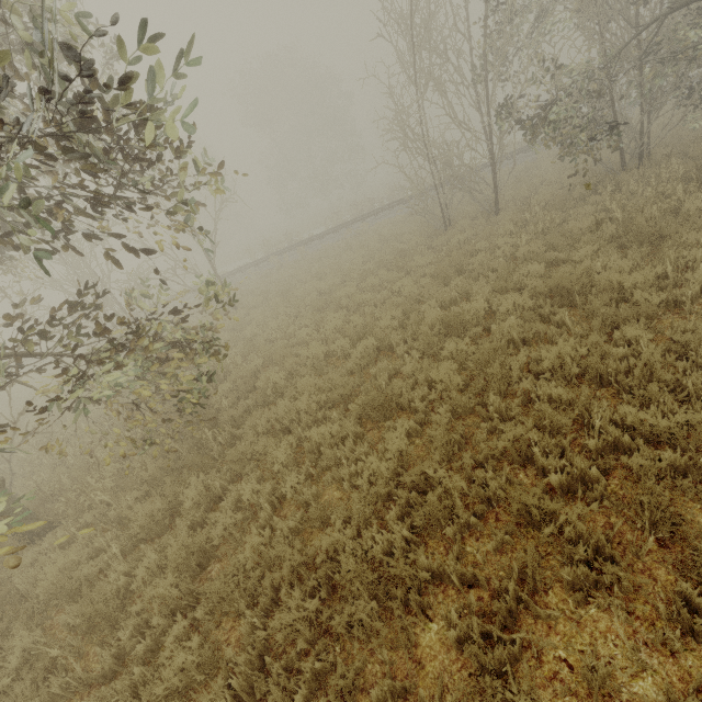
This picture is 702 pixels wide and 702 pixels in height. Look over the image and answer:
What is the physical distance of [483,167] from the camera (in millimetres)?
22250

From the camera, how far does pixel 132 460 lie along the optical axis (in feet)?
26.2

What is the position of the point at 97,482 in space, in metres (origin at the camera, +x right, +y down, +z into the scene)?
(-5.27, 2.72, 7.28)

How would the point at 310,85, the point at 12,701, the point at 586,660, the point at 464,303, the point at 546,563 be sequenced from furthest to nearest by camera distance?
the point at 310,85
the point at 464,303
the point at 12,701
the point at 546,563
the point at 586,660

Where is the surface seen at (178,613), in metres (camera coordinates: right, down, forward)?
(-1.97, 2.99, 4.00)

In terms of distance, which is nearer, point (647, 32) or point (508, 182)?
point (647, 32)

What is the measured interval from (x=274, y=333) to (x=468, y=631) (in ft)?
32.0

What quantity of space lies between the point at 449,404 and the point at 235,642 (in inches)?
156

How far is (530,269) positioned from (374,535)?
6.86 meters

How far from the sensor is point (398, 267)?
12.2 m

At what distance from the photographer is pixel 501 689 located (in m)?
2.52

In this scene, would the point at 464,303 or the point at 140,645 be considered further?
the point at 464,303

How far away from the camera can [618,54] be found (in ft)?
30.7

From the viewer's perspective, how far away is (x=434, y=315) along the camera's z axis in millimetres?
7660

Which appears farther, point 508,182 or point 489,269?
point 508,182

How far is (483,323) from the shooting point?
722 centimetres

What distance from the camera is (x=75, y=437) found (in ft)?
31.3

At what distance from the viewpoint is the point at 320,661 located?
3.35 metres

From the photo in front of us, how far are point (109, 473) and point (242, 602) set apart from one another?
183 inches

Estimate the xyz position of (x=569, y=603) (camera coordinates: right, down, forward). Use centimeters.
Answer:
(192, 222, 308)

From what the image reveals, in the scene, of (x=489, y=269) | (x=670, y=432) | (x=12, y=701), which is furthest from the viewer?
(x=489, y=269)

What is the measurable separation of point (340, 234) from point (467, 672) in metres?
22.7

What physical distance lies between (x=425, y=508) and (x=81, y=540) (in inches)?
242
